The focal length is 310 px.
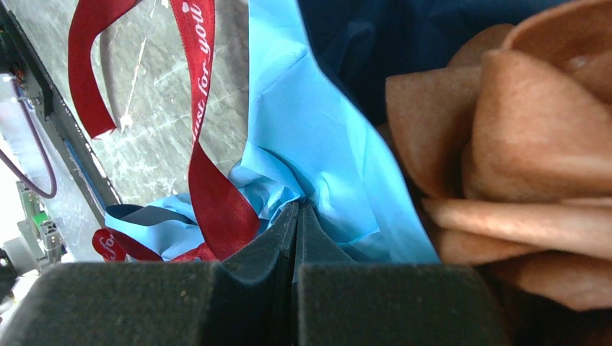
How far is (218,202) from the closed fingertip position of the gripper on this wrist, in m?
0.04

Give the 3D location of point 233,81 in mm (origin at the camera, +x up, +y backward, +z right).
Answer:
(48, -167, -42)

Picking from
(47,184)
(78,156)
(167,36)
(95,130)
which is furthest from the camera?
(47,184)

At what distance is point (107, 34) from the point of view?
0.803ft

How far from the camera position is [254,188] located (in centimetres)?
15.5

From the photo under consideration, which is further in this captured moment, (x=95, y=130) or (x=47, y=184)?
(x=47, y=184)

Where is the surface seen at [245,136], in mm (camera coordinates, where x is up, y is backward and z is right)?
(20, -176, -37)

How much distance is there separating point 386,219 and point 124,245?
0.567 ft

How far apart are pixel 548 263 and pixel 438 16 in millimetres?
76

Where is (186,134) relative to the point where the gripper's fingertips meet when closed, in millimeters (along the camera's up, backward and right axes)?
(44, -67, -81)

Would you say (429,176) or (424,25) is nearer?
(429,176)

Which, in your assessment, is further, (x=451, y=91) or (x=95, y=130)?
(x=95, y=130)

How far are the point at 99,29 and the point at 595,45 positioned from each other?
0.31 metres

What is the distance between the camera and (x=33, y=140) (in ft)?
1.81

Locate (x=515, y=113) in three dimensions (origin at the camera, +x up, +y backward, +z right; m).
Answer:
(0.011, -0.057, 0.037)

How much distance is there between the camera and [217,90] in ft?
0.58

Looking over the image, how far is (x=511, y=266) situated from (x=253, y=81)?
0.08 metres

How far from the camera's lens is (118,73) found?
0.25 m

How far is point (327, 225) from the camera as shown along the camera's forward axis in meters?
0.13

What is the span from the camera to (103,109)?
0.29 meters

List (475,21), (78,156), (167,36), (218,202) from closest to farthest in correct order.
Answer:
(475,21)
(218,202)
(167,36)
(78,156)

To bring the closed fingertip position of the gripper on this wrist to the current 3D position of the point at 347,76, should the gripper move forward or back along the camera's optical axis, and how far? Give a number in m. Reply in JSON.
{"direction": "back", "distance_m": 0.050}

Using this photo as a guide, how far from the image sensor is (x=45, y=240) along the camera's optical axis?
2.541ft

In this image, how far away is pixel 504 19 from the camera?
87mm

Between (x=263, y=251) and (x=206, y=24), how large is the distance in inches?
4.93

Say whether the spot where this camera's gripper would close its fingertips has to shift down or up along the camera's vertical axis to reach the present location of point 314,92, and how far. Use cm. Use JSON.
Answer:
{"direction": "up", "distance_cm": 4.2}
